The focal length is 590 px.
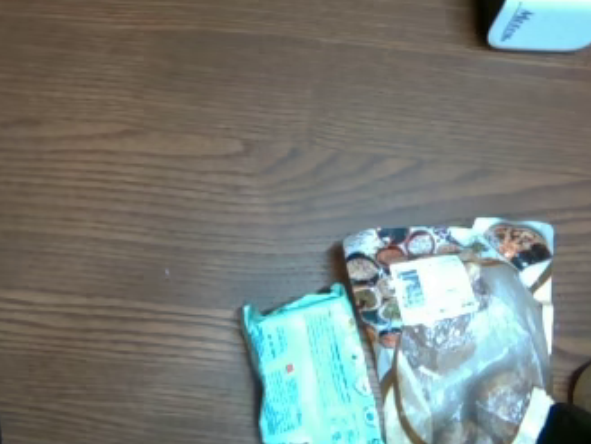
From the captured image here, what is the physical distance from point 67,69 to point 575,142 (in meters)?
0.389

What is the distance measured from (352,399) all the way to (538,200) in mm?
208

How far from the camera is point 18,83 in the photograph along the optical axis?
413mm

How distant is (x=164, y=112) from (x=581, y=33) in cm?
31.9

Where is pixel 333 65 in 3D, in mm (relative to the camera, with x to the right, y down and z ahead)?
(28, -120, 449)

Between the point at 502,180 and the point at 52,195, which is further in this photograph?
the point at 502,180

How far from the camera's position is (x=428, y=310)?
377 mm

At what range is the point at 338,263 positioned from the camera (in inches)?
16.21

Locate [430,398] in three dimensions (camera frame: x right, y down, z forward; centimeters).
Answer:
(8.6, 11.3, 38.1)

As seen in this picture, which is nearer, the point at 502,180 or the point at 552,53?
the point at 502,180

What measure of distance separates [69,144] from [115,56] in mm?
77

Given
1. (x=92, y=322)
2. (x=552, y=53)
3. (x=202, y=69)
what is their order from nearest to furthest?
(x=92, y=322), (x=202, y=69), (x=552, y=53)

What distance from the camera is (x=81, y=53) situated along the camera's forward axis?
425 millimetres

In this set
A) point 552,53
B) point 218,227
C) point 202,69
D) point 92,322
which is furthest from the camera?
point 552,53

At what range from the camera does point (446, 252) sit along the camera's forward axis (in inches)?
15.24

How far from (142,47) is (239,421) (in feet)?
0.912

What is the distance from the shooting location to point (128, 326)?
38.2cm

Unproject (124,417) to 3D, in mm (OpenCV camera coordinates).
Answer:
(-110, 125, 368)

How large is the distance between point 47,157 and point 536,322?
0.353 meters

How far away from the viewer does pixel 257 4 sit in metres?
0.455

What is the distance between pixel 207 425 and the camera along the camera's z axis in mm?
374

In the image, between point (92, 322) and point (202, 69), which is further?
point (202, 69)

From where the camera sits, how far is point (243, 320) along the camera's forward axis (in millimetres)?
392
